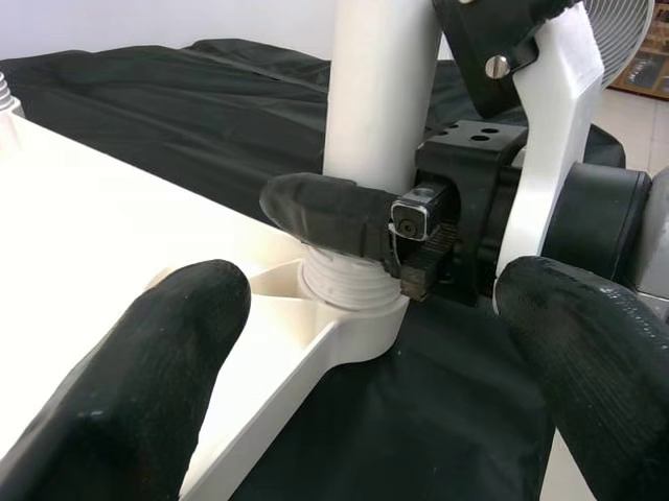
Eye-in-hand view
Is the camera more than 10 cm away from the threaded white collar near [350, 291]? Yes
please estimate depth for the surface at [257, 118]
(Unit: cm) 40.9 cm
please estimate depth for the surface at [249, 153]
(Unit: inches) 13.6 in
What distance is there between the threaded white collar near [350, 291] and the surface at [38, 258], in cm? 17.6 cm
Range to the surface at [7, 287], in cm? 20.9 cm
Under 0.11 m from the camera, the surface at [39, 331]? No
